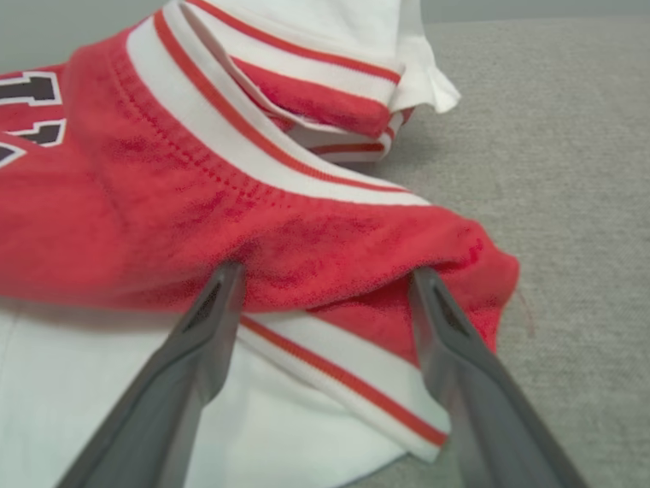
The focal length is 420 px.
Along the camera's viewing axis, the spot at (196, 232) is 4.5 in out.
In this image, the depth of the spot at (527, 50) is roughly 9.7 in.
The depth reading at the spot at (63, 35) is 25.0 in.
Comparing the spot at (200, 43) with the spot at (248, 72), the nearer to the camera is the spot at (200, 43).
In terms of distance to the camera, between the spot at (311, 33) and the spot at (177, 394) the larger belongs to the spot at (311, 33).
